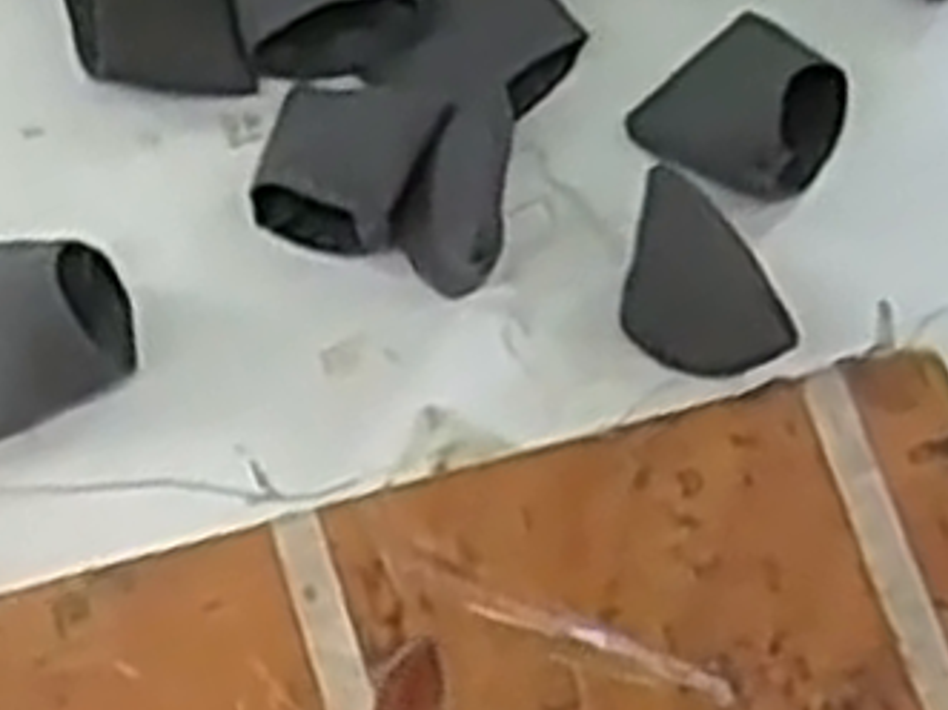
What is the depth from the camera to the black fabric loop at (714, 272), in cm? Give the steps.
Edges: (652, 167), (782, 356)
True span across the view ~ 4.6 cm
Span in the image = sqrt((782 - 652)**2 + (356 - 167)**2) = 229 px
Focal length ~ 2120 px
Depth = focal length * true span / span in the image = 2120 * 4.6 / 229 = 42.6 cm
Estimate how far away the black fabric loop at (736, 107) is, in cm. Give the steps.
Edges: (675, 70), (822, 168)
True span across the view ~ 3.7 cm
Span in the image = sqrt((822 - 675)**2 + (168 - 70)**2) = 177 px
Depth = focal length * true span / span in the image = 2120 * 3.7 / 177 = 44.3 cm
